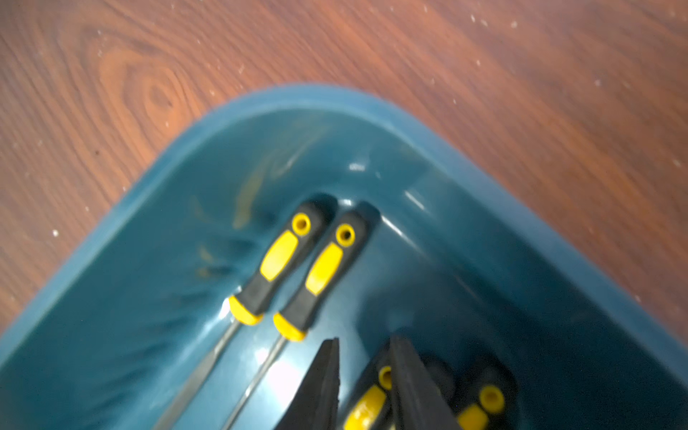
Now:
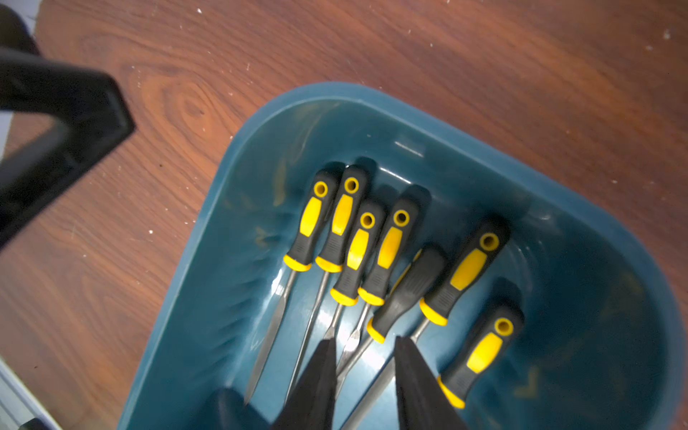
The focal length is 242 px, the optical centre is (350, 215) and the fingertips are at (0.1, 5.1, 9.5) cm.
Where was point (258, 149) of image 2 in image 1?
[225, 149]
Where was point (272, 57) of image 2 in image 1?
[272, 66]
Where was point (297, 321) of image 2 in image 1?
[225, 389]
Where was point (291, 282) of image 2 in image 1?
[229, 334]
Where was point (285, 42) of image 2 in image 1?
[291, 54]
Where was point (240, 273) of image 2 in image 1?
[160, 307]
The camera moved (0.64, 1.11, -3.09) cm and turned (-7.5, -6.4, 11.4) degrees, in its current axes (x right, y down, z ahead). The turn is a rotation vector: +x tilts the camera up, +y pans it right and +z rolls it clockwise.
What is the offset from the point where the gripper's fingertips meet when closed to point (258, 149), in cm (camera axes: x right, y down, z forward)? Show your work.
Same point in image 1: (225, 149)
Lens distortion: small
With the camera's turn undone = (225, 149) rotated by (7.5, 6.4, -11.4) degrees = (240, 142)
Shift in x = 240 - 258 = -18 px
Pixels from centre = 240 - 350 = -110 px
Depth = (focal length × move right - pixels from centre × move ahead) / shift = (242 × 0.64 - (-110) × (-3.09)) / (-18) = (154.88 - 339.9) / (-18) = -185.02 / (-18) = 10.3 cm
Right of the camera = (x - centre x) × depth / focal length = (258 - 350) × 10.3 / 242 = -3.9 cm
Down from the camera = (y - centre y) × depth / focal length = (149 - 215) × 10.3 / 242 = -2.8 cm
From the fingertips = (right, down, depth) - fingertips = (-3.9, -2.8, 10.3) - (0.1, 5.1, 9.5) = (-4.0, -7.9, 0.8) cm
If I closed now, would that point be between the fingertips? no
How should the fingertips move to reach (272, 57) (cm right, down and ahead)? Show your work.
Same point in image 1: (272, 66)
Lens distortion: small, but non-square pixels can throw off triangulation
Depth by eye ≈ 16.8 cm
Right of the camera ≈ -5.5 cm
Down from the camera ≈ -10.3 cm
From the fingertips = (right, down, depth) - fingertips = (-5.5, -10.3, 16.8) - (0.1, 5.1, 9.5) = (-5.6, -15.4, 7.3) cm
If I closed now, would that point be between the fingertips? no
